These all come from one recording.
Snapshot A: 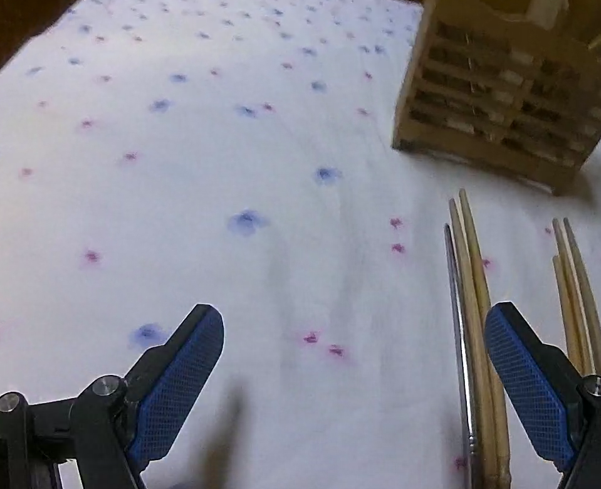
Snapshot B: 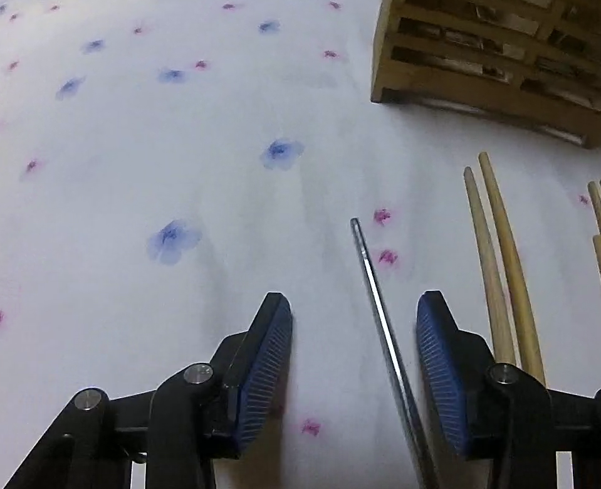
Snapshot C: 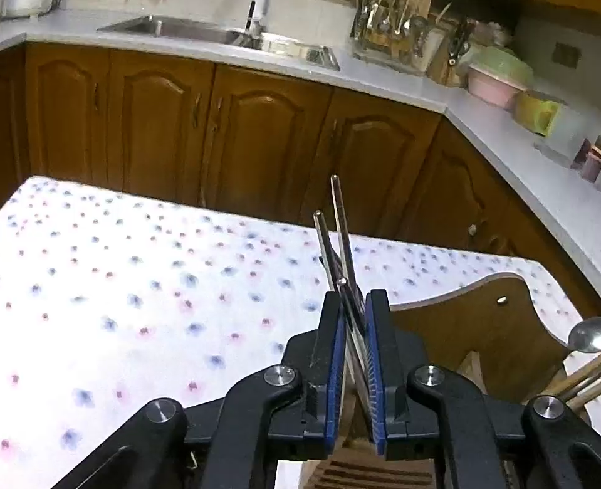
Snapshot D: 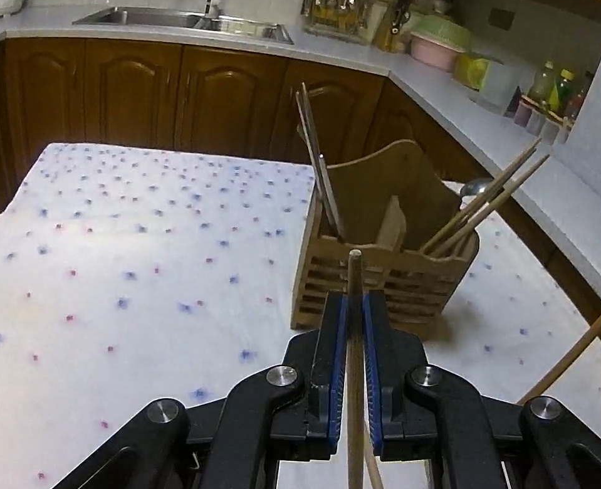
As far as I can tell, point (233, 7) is 143.7 cm from the camera.
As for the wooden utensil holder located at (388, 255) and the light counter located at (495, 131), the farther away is the light counter.
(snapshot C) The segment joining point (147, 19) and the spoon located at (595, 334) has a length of 158.9 cm.
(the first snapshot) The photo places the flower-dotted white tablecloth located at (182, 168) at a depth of 21.8 cm.
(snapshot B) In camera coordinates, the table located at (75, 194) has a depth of 14.6 cm.
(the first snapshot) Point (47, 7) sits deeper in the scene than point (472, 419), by 74.0 cm.
